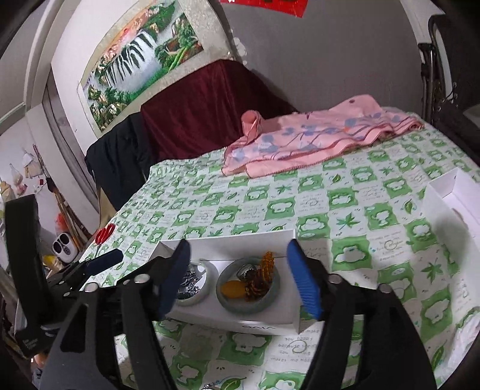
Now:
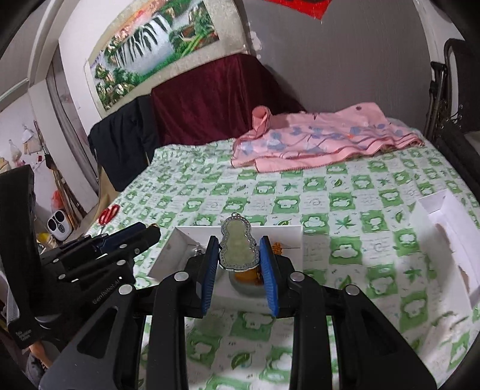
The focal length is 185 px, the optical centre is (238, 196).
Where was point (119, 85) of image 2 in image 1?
[112, 104]
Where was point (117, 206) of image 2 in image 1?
[112, 225]
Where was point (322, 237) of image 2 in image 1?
[322, 241]
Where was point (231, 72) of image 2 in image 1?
[216, 79]
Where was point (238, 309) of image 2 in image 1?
[228, 329]
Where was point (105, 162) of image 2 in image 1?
[103, 182]
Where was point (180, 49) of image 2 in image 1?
[167, 63]
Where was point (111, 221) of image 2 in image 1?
[107, 240]
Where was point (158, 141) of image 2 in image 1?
[153, 158]
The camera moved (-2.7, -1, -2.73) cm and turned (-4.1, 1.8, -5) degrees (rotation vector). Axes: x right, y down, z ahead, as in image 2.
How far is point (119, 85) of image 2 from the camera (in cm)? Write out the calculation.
Same point in image 1: (112, 104)
Lens distortion: too large to triangulate
Depth by eye: about 79.6 cm
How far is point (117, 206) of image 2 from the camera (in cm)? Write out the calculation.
Same point in image 1: (112, 225)
Lens distortion: too large to triangulate
Depth by eye: about 47.2 cm
